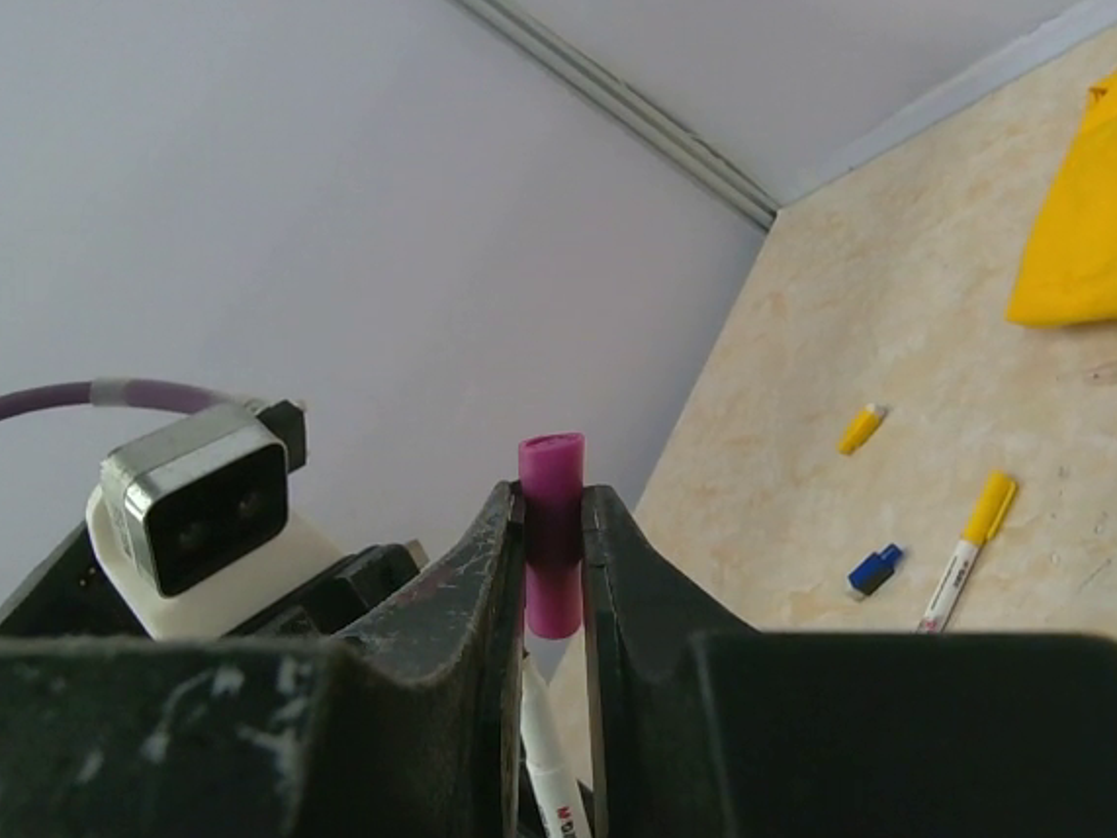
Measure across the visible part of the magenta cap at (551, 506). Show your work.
Actual span ≈ 3.9 cm
Edge pixels: (551, 435), (551, 637)
Span in pixels = 637 − 435 = 202 px
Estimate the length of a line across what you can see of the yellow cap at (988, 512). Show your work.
Actual span ≈ 3.9 cm
Edge pixels: (974, 542), (1007, 476)
Span in pixels = √((1007 − 974)² + (542 − 476)²) = 74 px
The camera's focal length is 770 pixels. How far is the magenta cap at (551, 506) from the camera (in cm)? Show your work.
Depth = focal length × actual span ÷ span in pixels = 770 × 3.9 ÷ 202 = 14.9 cm
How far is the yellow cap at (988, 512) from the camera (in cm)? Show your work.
Depth = focal length × actual span ÷ span in pixels = 770 × 3.9 ÷ 74 = 40.6 cm
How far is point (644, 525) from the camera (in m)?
0.764
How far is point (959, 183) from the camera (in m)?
0.601
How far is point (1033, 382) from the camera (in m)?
0.424
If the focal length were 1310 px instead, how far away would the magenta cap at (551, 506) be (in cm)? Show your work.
Depth = focal length × actual span ÷ span in pixels = 1310 × 3.9 ÷ 202 = 25.3 cm
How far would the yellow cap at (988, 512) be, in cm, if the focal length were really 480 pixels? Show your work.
Depth = focal length × actual span ÷ span in pixels = 480 × 3.9 ÷ 74 = 25.3 cm
